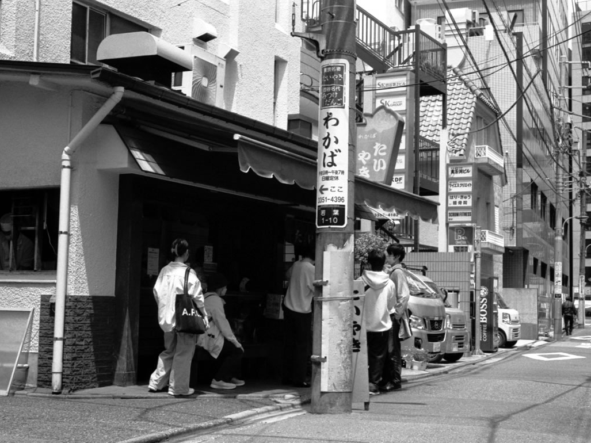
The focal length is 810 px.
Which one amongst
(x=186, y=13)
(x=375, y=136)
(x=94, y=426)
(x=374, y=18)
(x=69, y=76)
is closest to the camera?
(x=94, y=426)

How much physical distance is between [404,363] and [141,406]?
7.68m

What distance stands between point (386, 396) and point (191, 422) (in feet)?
12.0

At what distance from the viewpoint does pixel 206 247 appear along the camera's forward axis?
41.1 ft

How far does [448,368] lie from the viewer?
52.6ft

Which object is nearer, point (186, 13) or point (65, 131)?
point (65, 131)

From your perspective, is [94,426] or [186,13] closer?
[94,426]

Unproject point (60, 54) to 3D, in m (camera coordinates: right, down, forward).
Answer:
(-3.53, -2.51, 12.12)

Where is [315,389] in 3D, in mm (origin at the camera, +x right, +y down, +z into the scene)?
(218, 1820, 8809)

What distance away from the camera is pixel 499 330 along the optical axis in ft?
81.6

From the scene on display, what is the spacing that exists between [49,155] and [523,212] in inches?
1385

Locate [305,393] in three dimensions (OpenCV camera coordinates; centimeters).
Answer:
(13, 224, 1055)

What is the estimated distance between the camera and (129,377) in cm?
1023

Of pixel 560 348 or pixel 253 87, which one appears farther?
pixel 560 348

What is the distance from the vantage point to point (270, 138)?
1163 centimetres

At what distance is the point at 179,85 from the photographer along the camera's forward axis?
49.3ft

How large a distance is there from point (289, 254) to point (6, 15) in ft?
19.5

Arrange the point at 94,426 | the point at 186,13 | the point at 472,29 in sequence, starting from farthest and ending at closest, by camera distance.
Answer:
the point at 472,29 → the point at 186,13 → the point at 94,426

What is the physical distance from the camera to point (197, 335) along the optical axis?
10029 mm

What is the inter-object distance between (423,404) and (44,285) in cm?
483

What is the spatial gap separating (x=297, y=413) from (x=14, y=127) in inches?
197

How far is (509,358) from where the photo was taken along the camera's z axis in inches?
788

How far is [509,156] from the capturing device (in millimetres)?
41617
